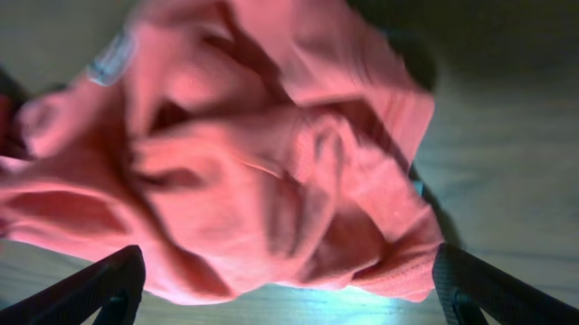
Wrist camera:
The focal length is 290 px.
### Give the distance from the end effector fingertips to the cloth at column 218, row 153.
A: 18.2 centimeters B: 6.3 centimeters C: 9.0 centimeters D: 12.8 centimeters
B

